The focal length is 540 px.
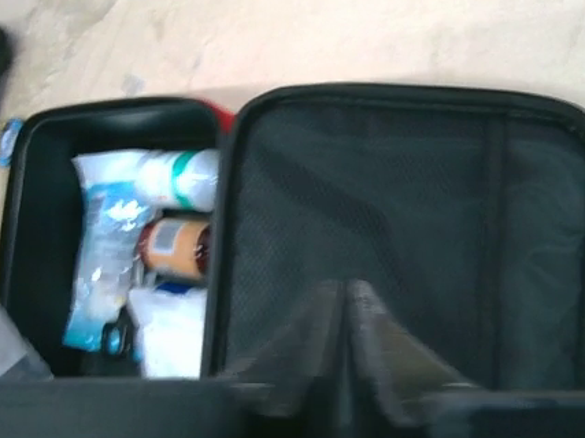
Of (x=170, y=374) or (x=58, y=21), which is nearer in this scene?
(x=170, y=374)

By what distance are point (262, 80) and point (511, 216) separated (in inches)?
9.50

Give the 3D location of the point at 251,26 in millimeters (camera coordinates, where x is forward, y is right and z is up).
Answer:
(457, -34, 161)

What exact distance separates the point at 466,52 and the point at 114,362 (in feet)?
1.162

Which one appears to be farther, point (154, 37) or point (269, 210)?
point (154, 37)

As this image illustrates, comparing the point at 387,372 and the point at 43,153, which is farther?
the point at 43,153

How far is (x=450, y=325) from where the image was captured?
29.1 centimetres

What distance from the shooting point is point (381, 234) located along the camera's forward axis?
0.986 feet

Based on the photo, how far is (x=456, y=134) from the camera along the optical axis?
0.290m

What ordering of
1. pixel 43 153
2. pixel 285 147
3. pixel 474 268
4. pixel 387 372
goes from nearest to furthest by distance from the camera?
pixel 387 372, pixel 474 268, pixel 285 147, pixel 43 153

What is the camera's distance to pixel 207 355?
0.329 meters

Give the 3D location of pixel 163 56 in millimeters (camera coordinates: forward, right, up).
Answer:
(511, -117, 149)

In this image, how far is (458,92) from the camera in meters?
0.291

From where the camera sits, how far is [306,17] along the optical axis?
427mm

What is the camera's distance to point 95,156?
18.36 inches

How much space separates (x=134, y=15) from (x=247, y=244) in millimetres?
326

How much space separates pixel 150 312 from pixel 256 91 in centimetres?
19.5

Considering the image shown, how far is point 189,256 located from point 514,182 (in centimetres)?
22.7

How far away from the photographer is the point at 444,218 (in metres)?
0.291

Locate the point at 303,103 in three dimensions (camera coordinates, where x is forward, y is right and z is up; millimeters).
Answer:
(310, 7, 66)

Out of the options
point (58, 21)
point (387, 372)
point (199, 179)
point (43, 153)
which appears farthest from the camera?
point (58, 21)

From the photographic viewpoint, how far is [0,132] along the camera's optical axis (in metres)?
0.643
